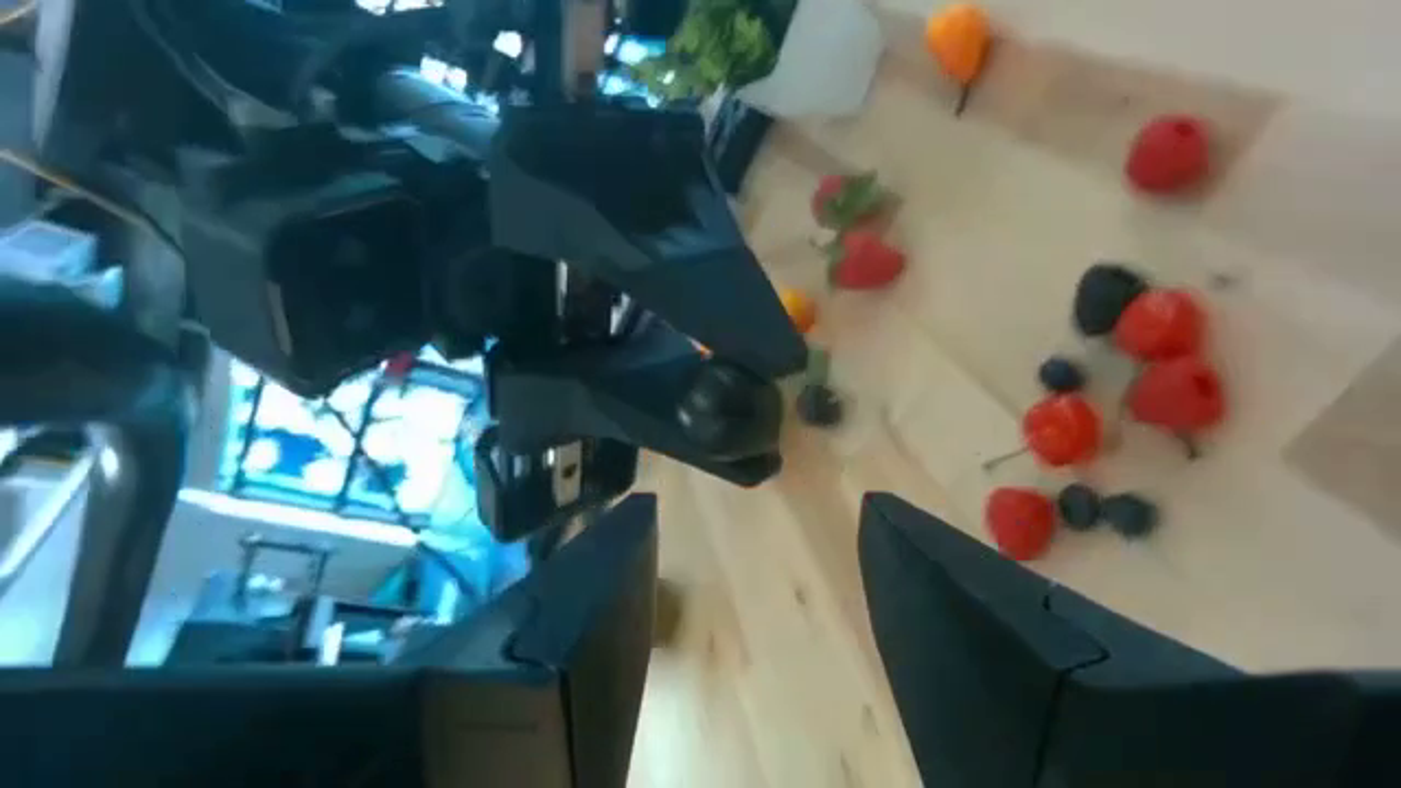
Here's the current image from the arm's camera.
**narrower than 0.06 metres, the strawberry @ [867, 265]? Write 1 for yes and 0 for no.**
1

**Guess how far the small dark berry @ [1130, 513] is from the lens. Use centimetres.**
Approx. 21.9 centimetres

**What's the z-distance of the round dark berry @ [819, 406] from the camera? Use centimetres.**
Approx. 37.3 centimetres

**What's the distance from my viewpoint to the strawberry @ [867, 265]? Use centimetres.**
Approx. 36.3 centimetres

